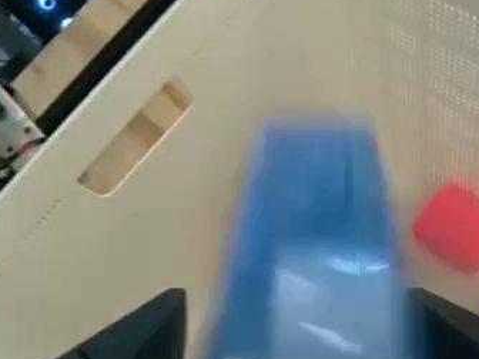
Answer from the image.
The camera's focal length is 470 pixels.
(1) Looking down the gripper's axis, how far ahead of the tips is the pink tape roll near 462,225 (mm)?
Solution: 203 mm
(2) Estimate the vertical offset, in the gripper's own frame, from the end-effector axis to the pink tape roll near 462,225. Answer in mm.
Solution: down 48 mm
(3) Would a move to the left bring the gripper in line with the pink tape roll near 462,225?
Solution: no
